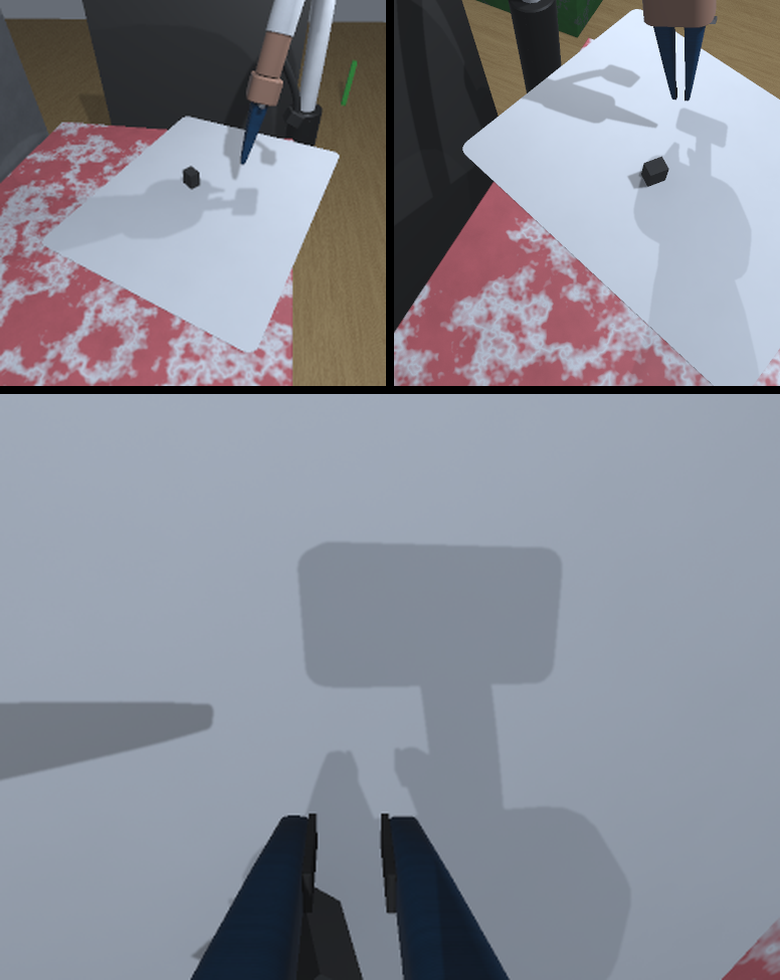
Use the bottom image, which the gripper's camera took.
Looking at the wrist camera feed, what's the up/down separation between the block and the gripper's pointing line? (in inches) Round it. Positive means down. 3
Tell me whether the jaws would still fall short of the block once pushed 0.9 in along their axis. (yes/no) yes
